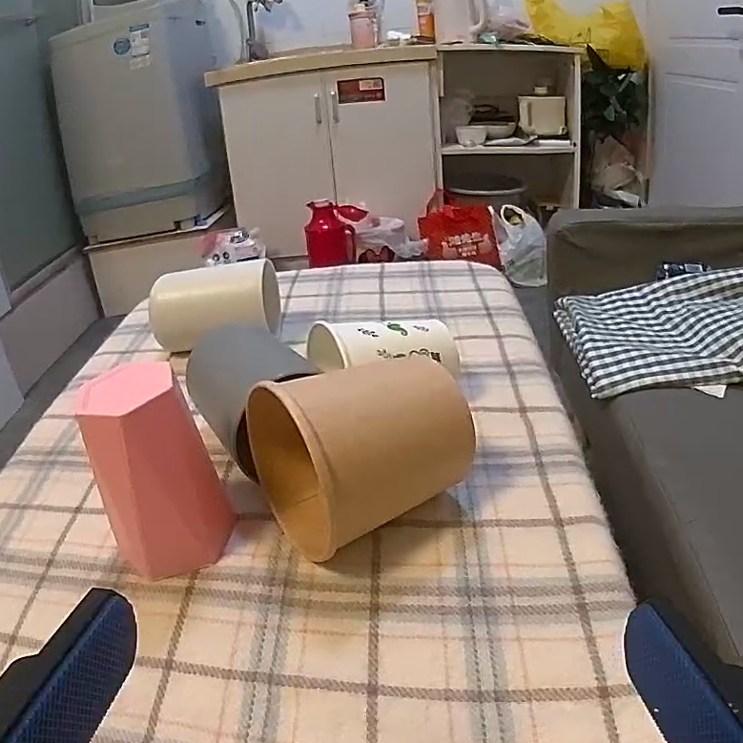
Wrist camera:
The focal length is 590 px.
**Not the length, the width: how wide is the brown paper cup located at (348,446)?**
7.2 centimetres

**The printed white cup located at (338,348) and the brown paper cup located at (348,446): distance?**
10.2 centimetres

